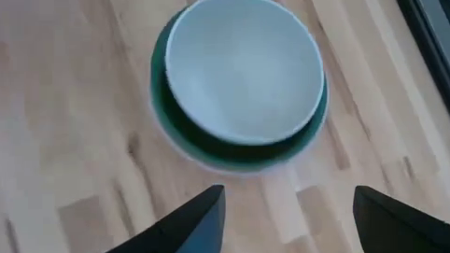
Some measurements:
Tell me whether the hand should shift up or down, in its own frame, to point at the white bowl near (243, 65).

The gripper should go up.

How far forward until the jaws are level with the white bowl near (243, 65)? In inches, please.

Roughly 8.6 in ahead of the tips.

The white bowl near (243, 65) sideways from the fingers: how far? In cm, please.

Roughly 3.1 cm to the left.

